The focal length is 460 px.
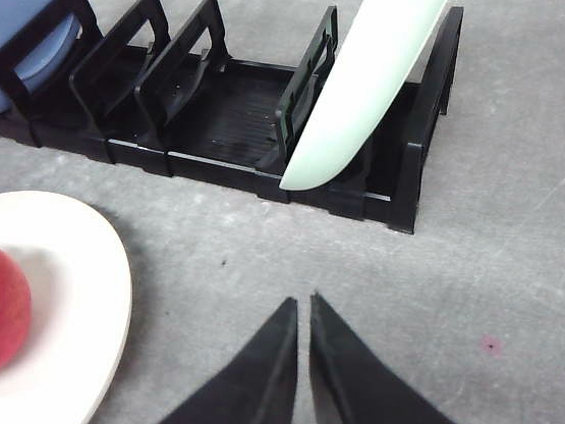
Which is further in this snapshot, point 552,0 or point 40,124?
point 552,0

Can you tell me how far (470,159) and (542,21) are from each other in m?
0.163

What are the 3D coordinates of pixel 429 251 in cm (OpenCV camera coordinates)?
(8.7, 2.3, 27.1)

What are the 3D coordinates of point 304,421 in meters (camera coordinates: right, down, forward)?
(0.011, 0.103, 0.230)

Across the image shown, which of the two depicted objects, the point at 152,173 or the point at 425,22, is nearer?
the point at 425,22

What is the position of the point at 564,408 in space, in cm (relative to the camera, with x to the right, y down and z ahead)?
(13.3, 9.2, 21.4)

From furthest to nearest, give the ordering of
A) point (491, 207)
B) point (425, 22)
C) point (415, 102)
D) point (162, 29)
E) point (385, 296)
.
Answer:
point (162, 29) → point (491, 207) → point (385, 296) → point (415, 102) → point (425, 22)

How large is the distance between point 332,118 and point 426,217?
13.2cm

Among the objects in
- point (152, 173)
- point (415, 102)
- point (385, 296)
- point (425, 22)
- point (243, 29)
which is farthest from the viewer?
point (243, 29)

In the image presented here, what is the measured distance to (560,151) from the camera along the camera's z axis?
0.965 ft

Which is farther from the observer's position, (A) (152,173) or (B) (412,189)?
(A) (152,173)

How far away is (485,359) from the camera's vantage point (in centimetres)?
23.2

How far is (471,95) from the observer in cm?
33.5

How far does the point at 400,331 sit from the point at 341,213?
82 mm

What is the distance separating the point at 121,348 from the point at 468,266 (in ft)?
0.646

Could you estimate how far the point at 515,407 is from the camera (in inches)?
8.58

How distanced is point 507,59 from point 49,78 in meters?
0.364

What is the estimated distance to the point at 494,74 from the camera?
34.3 centimetres

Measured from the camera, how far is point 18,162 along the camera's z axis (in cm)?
37.3

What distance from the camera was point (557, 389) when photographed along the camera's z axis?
0.718 feet

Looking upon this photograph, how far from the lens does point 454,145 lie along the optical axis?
31.2 centimetres

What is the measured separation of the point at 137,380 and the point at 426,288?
167mm

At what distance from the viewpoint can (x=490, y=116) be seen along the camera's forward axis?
321 millimetres
